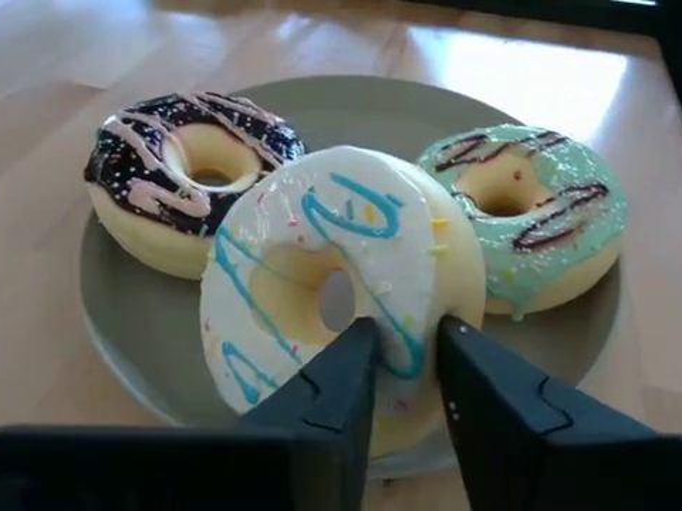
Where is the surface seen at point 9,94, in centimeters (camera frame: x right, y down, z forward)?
(-20.2, -9.8, 28.3)

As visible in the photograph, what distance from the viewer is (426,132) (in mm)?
241

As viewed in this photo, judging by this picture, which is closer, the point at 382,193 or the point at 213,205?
the point at 382,193

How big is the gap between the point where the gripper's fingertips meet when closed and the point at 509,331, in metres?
0.075

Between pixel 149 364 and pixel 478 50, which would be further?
pixel 478 50

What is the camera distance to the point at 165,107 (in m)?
0.185

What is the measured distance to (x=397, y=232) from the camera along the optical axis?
0.323ft

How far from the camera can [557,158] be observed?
0.175 metres

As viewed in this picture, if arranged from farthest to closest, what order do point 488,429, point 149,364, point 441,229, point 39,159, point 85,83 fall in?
point 85,83
point 39,159
point 149,364
point 441,229
point 488,429

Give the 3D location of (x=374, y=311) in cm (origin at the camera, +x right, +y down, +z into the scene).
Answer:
(0.7, 1.2, 9.9)

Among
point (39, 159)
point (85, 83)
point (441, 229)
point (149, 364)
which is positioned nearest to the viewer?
point (441, 229)

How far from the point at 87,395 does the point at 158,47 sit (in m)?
0.262

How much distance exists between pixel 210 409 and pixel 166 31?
0.308 meters

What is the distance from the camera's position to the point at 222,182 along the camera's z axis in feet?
0.610

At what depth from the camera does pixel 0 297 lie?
192 millimetres

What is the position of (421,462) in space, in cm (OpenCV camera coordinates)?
(2.1, 5.4, 11.9)

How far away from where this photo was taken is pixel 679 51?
1.010 feet

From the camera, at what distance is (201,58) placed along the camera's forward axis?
320mm

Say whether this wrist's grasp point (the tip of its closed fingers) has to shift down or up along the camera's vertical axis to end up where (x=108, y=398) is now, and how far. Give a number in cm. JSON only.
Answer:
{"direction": "down", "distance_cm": 3.1}

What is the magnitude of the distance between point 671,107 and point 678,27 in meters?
0.072

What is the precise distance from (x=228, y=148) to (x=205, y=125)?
0.013m

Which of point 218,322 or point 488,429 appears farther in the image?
point 218,322

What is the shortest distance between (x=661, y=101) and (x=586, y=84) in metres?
0.048

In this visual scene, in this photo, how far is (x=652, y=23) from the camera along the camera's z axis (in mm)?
334

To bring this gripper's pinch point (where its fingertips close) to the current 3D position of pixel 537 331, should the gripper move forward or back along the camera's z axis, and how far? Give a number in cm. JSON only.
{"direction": "forward", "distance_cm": 5.7}

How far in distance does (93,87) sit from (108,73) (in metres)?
0.019

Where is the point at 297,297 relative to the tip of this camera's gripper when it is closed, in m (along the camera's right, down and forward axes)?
(-0.024, -0.009, 0.006)
